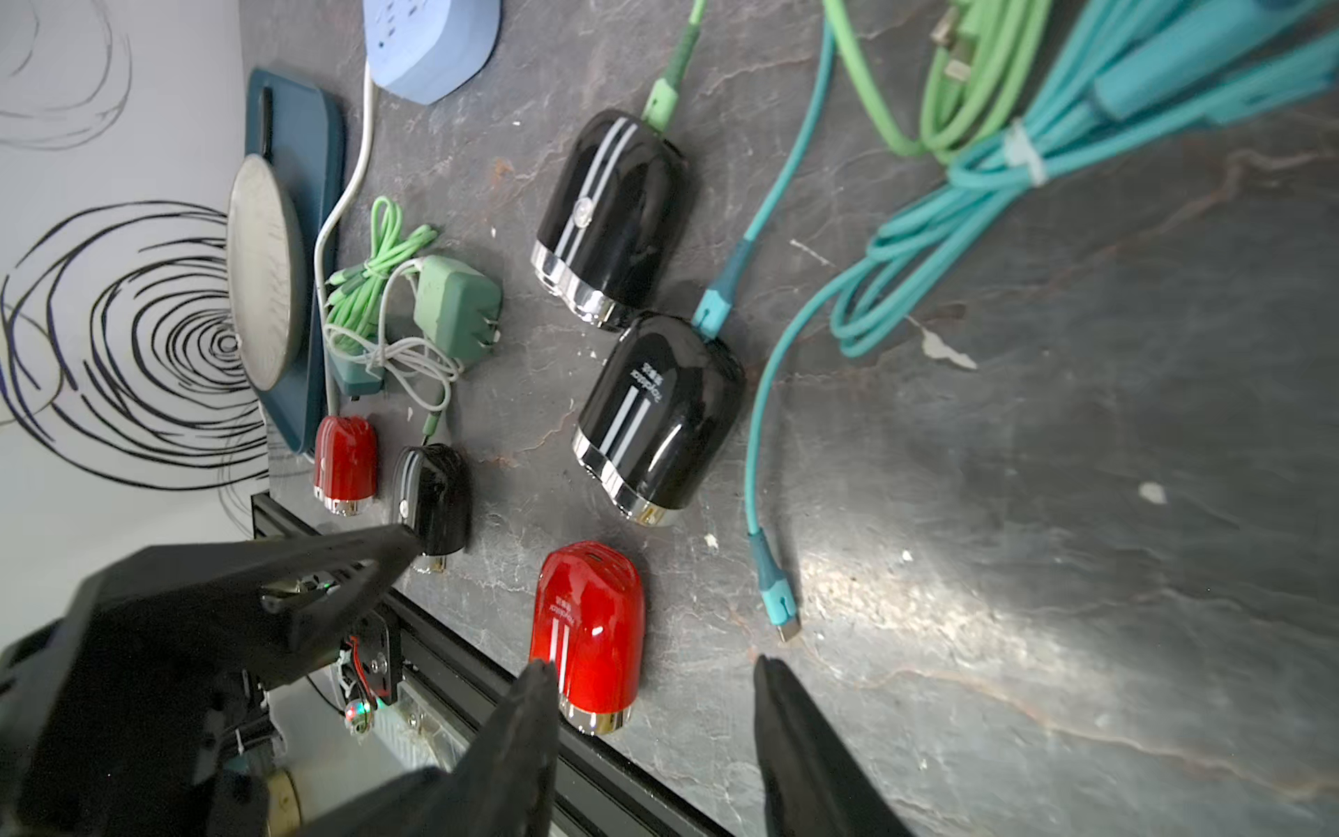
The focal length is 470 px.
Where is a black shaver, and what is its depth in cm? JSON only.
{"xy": [621, 201], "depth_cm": 16.7}
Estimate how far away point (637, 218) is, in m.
0.167
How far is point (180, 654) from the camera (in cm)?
14.7
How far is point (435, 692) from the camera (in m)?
0.345
